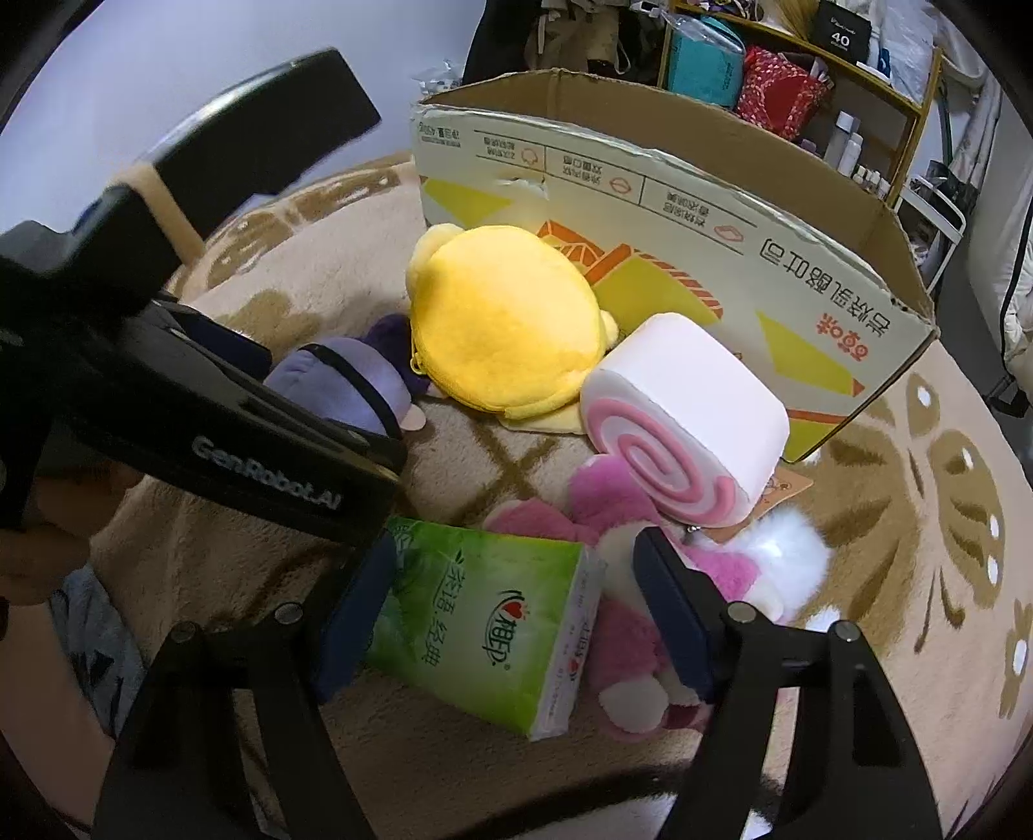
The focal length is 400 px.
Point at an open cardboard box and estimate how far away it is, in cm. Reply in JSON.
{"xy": [711, 213], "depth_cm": 11.0}
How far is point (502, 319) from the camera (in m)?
0.153
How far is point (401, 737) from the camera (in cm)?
11.0
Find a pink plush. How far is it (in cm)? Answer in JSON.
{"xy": [620, 582], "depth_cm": 11.1}
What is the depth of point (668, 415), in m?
0.125
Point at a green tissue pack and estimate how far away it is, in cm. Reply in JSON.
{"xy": [485, 614], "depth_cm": 9.0}
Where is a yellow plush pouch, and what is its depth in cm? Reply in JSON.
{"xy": [504, 323], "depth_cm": 15.3}
